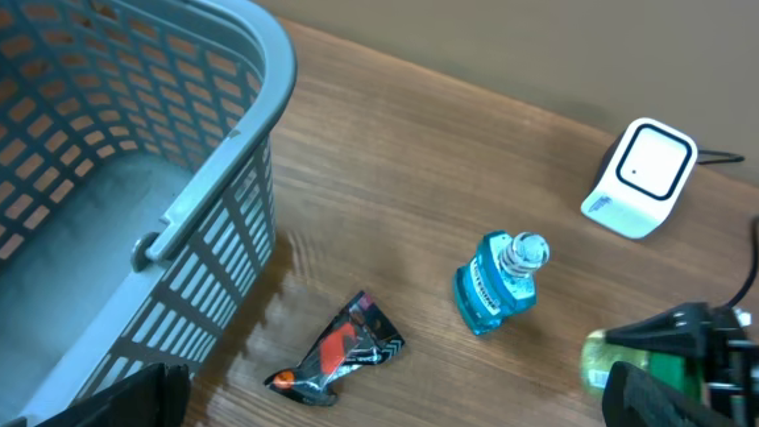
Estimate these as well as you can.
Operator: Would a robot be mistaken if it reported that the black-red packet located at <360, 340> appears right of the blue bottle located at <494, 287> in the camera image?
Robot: yes
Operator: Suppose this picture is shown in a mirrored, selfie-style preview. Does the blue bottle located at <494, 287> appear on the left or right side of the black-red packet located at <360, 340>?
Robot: left
